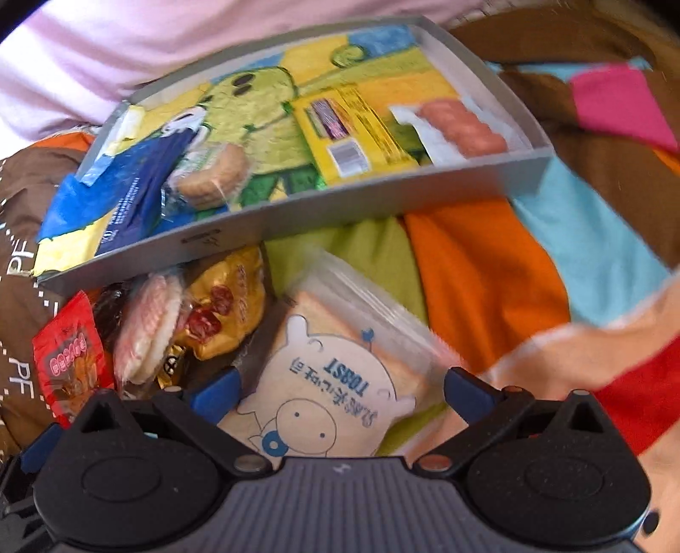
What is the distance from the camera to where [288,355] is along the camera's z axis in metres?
0.14

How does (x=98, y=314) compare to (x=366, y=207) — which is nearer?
(x=366, y=207)

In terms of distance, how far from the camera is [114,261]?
150mm

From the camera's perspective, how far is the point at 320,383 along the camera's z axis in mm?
133

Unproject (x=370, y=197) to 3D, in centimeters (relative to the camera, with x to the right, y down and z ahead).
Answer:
(1.2, -4.4, 13.6)

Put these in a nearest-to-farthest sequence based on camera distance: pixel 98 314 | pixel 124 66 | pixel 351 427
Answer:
pixel 351 427 → pixel 98 314 → pixel 124 66

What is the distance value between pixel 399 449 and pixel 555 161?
8.09 inches

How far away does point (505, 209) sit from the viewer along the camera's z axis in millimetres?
142

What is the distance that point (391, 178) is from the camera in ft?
0.41

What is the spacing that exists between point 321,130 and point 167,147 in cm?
13.6

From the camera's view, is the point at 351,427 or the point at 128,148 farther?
the point at 128,148

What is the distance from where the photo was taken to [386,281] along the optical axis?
0.506 ft

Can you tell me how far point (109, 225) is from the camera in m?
0.17

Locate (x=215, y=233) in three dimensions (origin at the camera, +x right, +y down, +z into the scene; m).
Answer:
(-0.063, -0.030, 0.144)

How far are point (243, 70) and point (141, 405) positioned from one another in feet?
1.08

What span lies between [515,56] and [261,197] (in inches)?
8.97

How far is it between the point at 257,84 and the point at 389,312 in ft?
0.84

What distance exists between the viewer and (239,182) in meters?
0.17

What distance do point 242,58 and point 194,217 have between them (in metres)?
0.22

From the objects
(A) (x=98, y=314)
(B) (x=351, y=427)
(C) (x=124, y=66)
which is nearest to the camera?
(B) (x=351, y=427)

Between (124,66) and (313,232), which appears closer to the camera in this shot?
(313,232)

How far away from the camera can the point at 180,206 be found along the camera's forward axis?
0.572 feet

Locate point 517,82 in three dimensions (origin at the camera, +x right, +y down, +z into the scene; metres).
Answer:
(0.119, -0.145, 0.154)
